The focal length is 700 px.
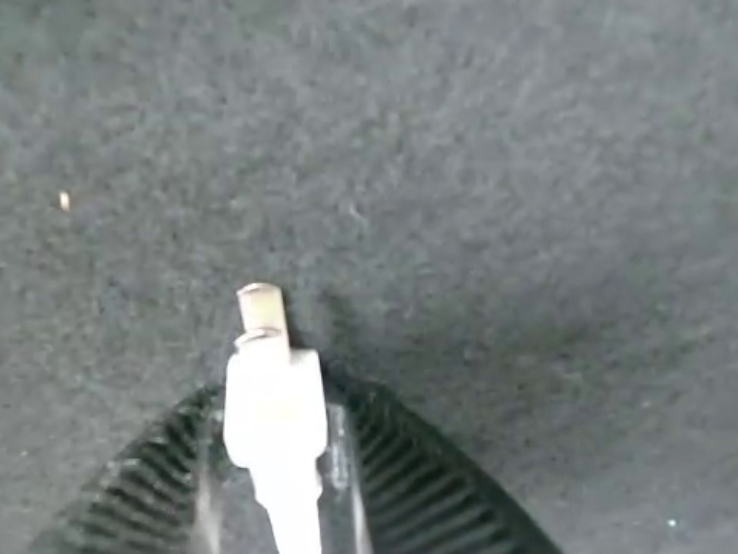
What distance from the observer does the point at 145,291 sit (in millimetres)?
131

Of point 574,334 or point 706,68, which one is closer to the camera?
point 706,68

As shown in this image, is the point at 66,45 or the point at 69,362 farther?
the point at 69,362

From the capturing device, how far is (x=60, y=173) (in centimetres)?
12.0

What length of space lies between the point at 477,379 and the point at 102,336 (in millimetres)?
76

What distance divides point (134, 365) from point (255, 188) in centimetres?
4.7

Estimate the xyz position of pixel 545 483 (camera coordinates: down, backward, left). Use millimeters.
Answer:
(46, -157, -39)

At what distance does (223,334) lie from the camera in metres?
0.14

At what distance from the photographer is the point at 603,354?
0.14m

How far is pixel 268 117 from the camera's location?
0.11 metres

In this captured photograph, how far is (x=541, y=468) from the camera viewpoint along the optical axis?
15.5cm

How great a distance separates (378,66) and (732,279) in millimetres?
75

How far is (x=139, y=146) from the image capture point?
117 mm

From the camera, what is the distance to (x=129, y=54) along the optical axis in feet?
0.36

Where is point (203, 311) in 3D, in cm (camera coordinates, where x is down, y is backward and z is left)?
(0.7, -13.3, 3.2)

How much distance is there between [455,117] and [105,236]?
6.5 centimetres
